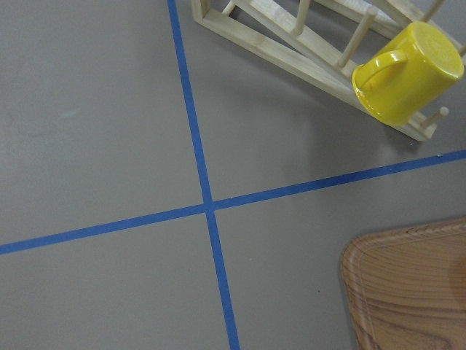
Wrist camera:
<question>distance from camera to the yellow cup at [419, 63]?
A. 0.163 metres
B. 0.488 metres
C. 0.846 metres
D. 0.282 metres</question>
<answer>D</answer>
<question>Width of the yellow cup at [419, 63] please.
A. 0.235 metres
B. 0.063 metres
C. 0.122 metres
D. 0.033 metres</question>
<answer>B</answer>
